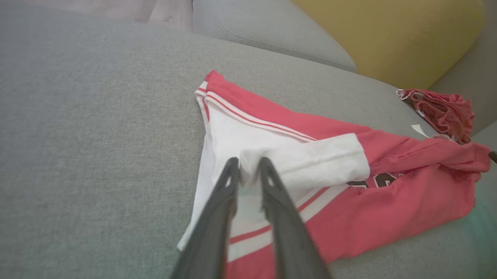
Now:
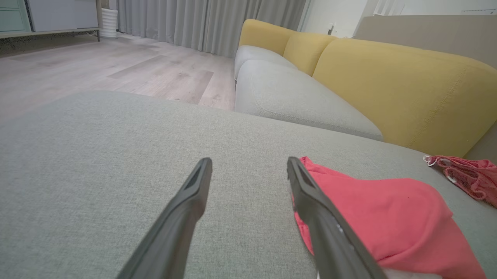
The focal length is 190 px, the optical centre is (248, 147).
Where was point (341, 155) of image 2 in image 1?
[323, 89]
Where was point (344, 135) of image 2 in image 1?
[323, 66]
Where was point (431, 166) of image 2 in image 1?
[403, 100]
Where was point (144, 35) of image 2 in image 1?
out of view
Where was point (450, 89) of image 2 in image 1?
[432, 16]
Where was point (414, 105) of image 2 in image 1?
[393, 34]
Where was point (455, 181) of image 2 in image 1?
[423, 115]
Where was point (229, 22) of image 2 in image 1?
out of view
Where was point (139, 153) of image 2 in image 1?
[53, 94]
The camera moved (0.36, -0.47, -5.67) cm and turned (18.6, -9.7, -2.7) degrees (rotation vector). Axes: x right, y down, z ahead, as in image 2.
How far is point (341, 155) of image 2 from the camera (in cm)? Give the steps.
Same point in image 1: (323, 89)
Lens distortion: small
Without the rotation = (323, 89) rotated by (-18.6, 9.7, 2.7) degrees = (360, 155)
Shift in x = 360 − 341 = 19 px
Pixels from centre = 360 − 248 = 112 px
Depth = (focal length × move right − pixels from centre × move ahead) / shift = (190 × 0.36 − 112 × (-5.67)) / 19 = (68.4 − (-635.04)) / 19 = 703.44 / 19 = 37.0 cm
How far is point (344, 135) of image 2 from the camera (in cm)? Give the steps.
Same point in image 1: (323, 66)
Lens distortion: small
Without the rotation = (323, 66) rotated by (-18.6, 9.7, 2.7) degrees = (358, 133)
Shift in x = 358 − 344 = 14 px
Pixels from centre = 358 − 248 = 110 px
Depth = (focal length × move right − pixels from centre × move ahead) / shift = (190 × 0.36 − 110 × (-5.67)) / 14 = (68.4 − (-623.7)) / 14 = 692.1 / 14 = 49.4 cm
